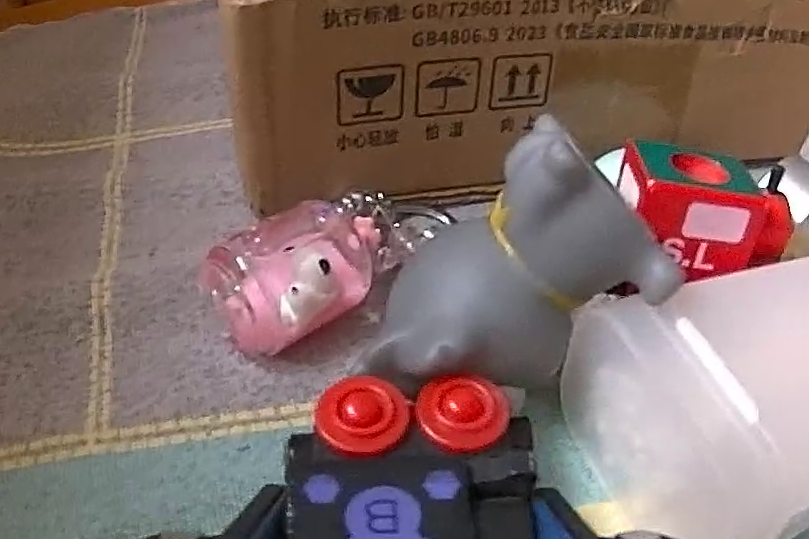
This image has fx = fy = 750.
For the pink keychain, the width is 32 mm.
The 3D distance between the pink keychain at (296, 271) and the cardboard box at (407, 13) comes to 80 mm.
